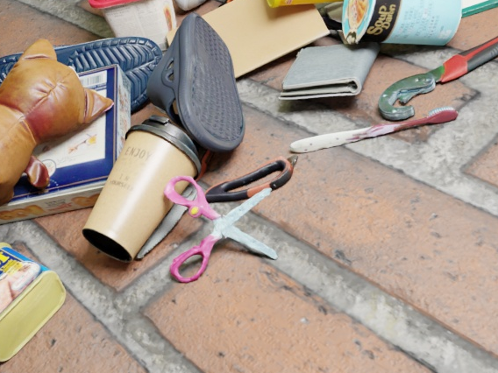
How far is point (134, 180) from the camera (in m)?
0.81
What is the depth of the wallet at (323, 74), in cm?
98.7
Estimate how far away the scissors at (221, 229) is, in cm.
80.5
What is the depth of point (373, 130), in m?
0.89
